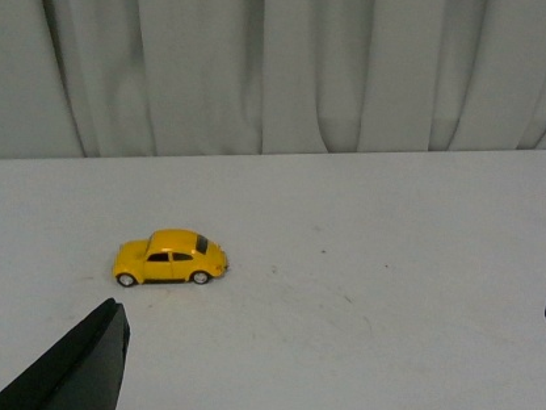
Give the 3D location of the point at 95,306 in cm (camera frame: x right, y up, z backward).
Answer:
(-16.1, -9.2, -47.4)

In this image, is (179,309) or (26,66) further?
(26,66)

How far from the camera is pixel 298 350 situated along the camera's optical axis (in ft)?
1.41

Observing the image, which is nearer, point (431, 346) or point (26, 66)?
point (431, 346)

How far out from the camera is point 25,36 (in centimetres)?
57.7

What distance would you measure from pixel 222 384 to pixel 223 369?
0.01m

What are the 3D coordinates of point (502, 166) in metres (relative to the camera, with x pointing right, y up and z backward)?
(0.310, 0.053, -0.705)

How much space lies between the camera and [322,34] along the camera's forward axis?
1.931 feet

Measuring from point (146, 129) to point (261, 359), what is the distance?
13.80 inches

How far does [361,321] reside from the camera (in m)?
0.46

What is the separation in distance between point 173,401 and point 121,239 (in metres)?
0.22

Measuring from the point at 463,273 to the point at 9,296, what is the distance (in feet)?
1.42

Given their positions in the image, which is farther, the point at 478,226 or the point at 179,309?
the point at 478,226

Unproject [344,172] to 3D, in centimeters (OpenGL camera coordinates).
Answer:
(9.5, 4.3, -69.3)

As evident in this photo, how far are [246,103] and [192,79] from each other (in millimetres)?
72

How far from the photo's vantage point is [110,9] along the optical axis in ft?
1.85

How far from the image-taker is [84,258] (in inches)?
21.09

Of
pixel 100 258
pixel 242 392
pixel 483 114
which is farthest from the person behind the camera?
pixel 483 114

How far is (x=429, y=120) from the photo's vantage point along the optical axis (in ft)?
2.08

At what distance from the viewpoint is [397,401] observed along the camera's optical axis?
389mm

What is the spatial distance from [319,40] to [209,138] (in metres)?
0.18

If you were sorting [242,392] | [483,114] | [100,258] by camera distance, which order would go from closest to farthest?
[242,392]
[100,258]
[483,114]

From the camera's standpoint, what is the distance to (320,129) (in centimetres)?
64.4
